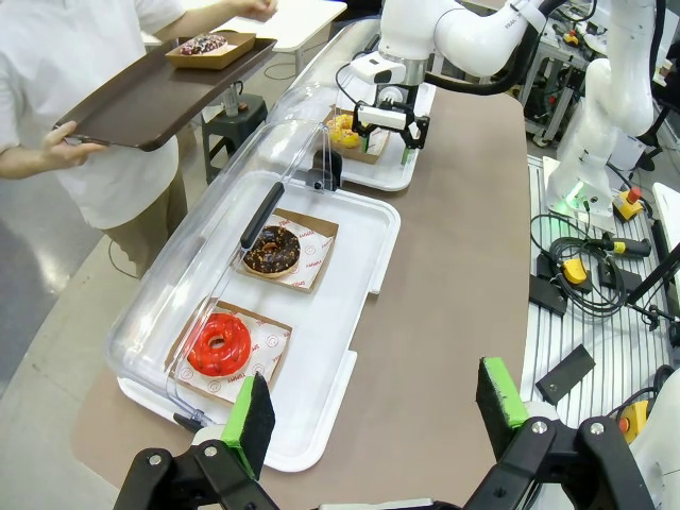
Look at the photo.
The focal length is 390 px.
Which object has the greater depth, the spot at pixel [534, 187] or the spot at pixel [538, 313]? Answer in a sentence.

Of the spot at pixel [534, 187] and the spot at pixel [538, 313], the one farther from the camera is the spot at pixel [534, 187].

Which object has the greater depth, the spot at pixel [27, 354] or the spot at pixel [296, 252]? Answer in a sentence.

Of the spot at pixel [27, 354] and the spot at pixel [296, 252], the one farther from the camera is the spot at pixel [27, 354].

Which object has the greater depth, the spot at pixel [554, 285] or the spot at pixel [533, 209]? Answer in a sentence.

Of the spot at pixel [554, 285] and the spot at pixel [533, 209], the one farther from the camera is the spot at pixel [533, 209].

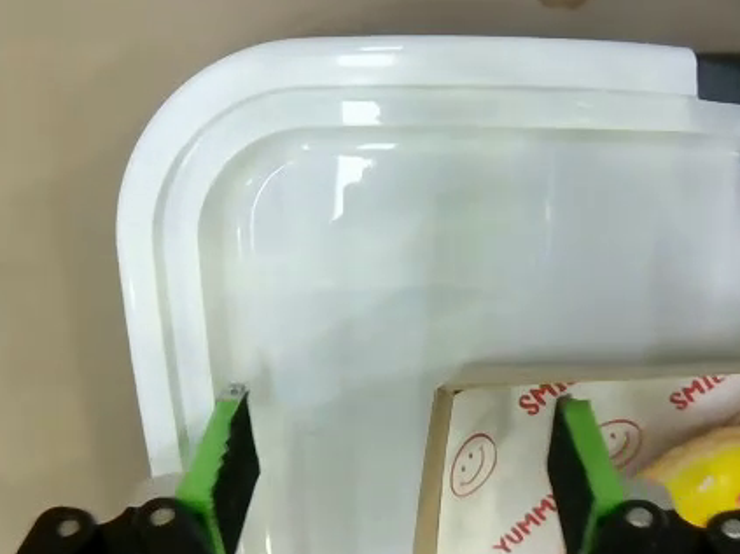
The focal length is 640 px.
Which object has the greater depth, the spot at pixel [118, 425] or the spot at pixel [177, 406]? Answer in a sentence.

Of the spot at pixel [118, 425] and the spot at pixel [177, 406], the one farther from the camera is the spot at pixel [118, 425].

